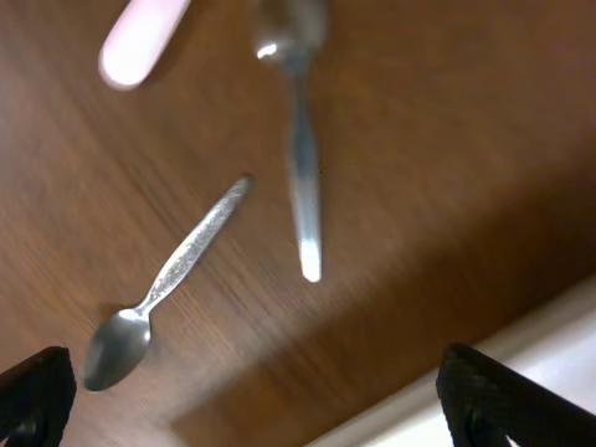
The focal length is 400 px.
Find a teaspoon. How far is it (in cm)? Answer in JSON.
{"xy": [165, 286], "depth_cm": 20.8}
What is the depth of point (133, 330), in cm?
21.6
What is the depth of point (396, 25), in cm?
17.2
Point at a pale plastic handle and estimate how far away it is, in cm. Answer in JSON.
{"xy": [145, 36], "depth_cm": 16.7}
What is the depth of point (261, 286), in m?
0.207
